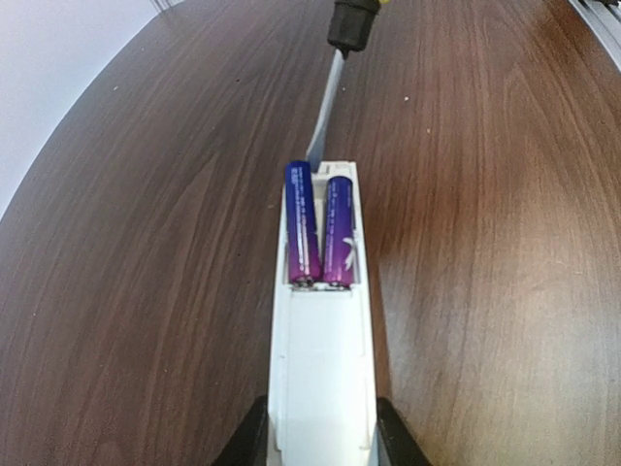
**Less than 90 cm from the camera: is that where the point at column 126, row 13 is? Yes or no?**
yes

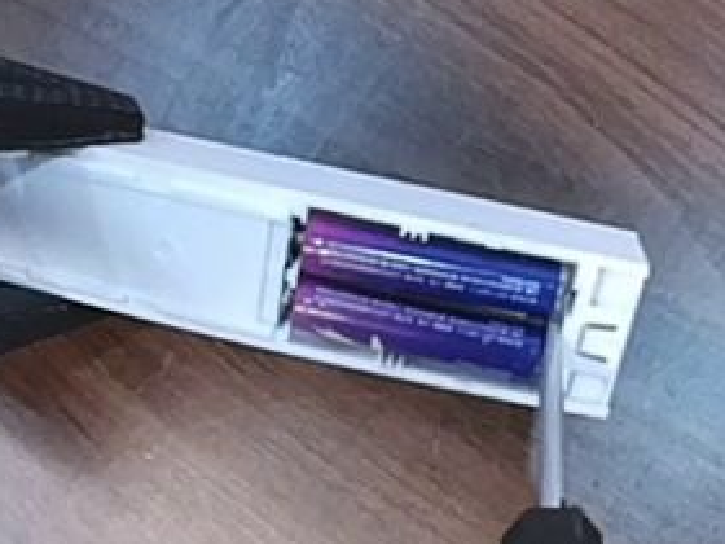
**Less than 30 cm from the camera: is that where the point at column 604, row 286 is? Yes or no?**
yes

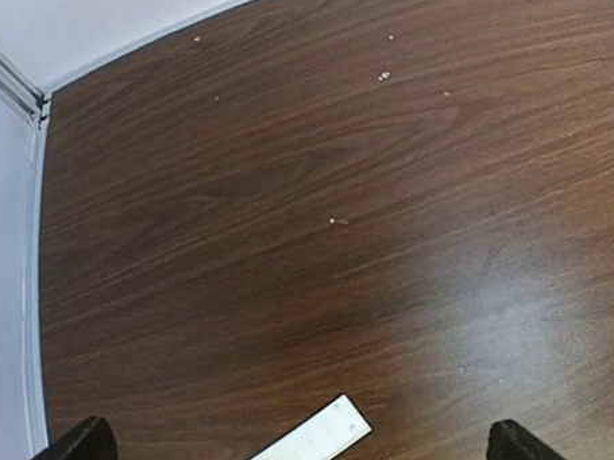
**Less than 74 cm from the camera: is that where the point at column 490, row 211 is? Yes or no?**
yes

